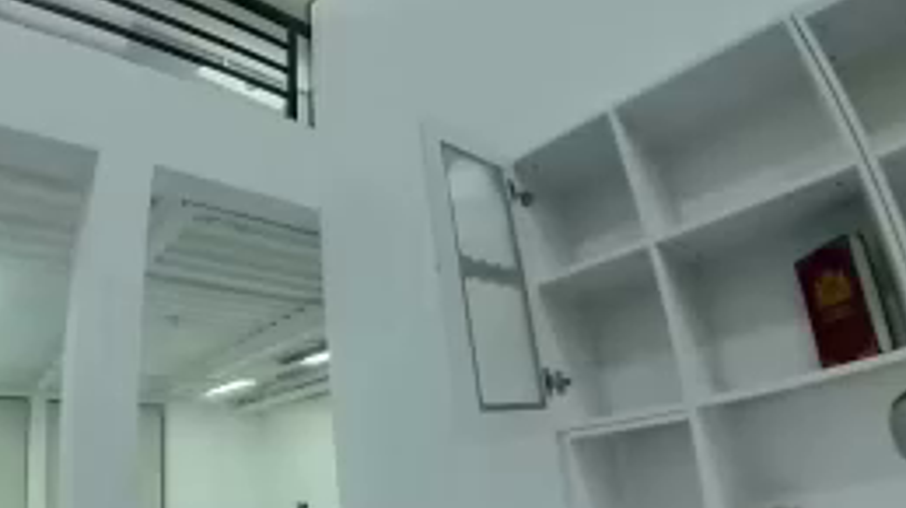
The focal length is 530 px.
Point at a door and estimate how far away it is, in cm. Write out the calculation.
Location: (498, 275)
Edges: (461, 143), (509, 413)
Size in the image = √((509 - 461)² + (413 - 143)²) = 274 px
Physical size ≈ 57.8 cm
Distance from the camera = focal length · physical size / size in the image = 530 · 57.8 / 274 = 111.8 cm
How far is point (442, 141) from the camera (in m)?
1.099
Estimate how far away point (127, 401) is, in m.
1.559
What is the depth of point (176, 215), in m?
2.344
